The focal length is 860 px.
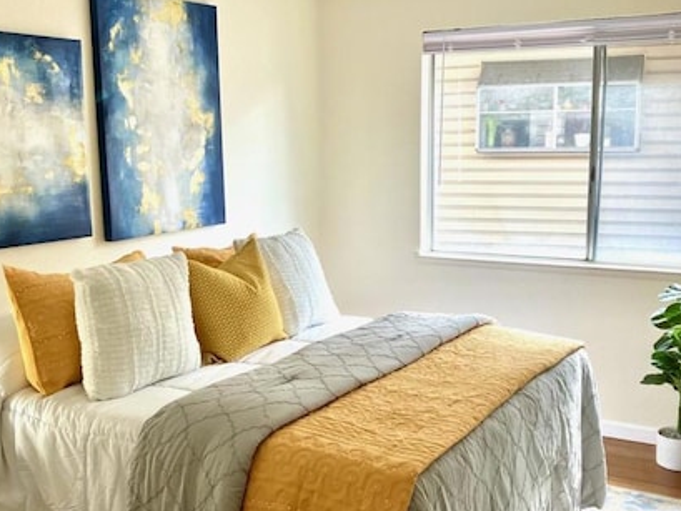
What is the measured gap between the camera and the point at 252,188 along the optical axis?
14.3 feet

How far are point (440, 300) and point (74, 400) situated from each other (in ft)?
8.04

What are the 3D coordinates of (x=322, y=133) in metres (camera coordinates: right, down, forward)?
(-0.10, -0.67, 4.88)

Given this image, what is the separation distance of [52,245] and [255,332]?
0.83m

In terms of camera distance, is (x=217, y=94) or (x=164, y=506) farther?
(x=217, y=94)

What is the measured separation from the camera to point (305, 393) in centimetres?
248

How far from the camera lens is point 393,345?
303 centimetres

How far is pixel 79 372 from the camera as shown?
2739 mm

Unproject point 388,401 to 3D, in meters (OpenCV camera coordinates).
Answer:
(0.14, 0.43, 2.51)

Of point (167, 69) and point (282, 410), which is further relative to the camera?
point (167, 69)

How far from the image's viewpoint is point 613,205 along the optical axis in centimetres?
424

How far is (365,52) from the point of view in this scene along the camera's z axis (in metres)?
4.69

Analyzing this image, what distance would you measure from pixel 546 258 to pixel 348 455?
2.57 m

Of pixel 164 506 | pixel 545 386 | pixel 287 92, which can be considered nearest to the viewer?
pixel 164 506

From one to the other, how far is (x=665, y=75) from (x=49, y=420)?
3091mm

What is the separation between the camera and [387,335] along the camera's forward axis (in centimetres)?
318

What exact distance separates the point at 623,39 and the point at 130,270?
2.54 metres

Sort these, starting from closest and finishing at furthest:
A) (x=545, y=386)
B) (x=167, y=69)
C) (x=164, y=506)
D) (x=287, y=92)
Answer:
(x=164, y=506) < (x=545, y=386) < (x=167, y=69) < (x=287, y=92)

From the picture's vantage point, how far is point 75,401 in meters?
2.59

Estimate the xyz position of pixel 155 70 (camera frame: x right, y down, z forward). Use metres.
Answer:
(-0.77, -0.77, 3.67)

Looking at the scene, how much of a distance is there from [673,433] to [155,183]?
2560 mm

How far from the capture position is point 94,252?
3424 mm

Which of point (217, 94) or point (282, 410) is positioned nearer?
point (282, 410)
